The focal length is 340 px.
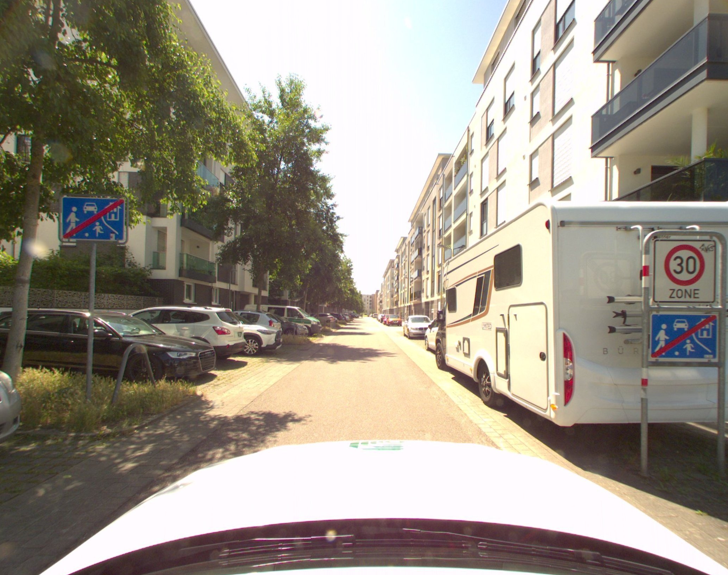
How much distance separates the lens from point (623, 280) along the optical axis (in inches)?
140

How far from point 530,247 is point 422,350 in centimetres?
1016

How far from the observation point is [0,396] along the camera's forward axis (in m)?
3.49

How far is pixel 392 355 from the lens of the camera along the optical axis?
12.1 metres

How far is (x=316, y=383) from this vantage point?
23.8 feet

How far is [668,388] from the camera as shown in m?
3.45

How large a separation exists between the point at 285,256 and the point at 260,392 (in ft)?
35.6

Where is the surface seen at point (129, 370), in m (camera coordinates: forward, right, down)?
(6.89, -4.71, 1.67)

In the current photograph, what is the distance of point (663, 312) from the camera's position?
3133 millimetres

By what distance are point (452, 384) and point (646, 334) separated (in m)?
4.26

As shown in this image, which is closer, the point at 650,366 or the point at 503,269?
the point at 650,366

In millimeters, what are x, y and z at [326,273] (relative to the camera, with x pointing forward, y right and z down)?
(29517, -3147, -1171)

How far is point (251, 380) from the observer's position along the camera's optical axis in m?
7.92

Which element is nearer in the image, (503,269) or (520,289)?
(520,289)

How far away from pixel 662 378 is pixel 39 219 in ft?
29.9

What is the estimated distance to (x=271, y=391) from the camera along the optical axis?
655 centimetres

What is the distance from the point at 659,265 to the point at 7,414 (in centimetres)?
652

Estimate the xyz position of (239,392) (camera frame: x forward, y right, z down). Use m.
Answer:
(6.52, -2.40, 2.01)

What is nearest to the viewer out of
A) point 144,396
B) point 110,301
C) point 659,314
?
point 659,314

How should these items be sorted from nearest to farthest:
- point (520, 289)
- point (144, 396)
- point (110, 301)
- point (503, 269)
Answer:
point (520, 289) < point (503, 269) < point (144, 396) < point (110, 301)

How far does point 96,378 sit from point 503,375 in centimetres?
666

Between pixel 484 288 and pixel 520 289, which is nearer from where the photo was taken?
pixel 520 289

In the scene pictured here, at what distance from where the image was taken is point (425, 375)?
806 centimetres
